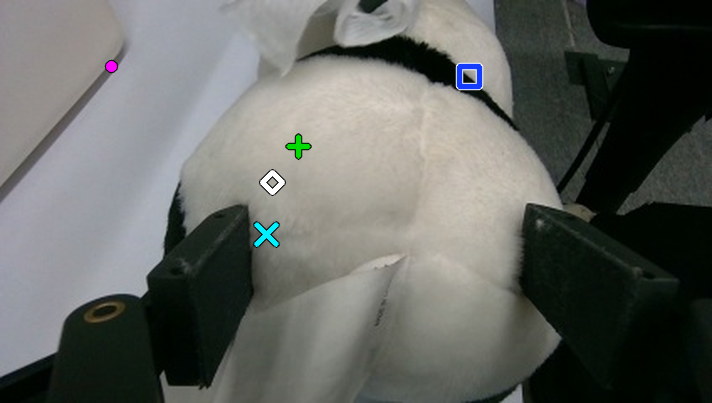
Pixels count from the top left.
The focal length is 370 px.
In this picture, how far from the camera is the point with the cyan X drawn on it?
3.6 inches

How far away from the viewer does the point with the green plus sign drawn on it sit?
3.7 inches

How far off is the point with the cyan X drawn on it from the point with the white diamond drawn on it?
0.5 inches

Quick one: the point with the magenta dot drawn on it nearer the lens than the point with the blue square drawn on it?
nope

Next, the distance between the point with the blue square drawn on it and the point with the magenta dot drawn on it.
11.9 inches

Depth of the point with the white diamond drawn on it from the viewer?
3.6 inches

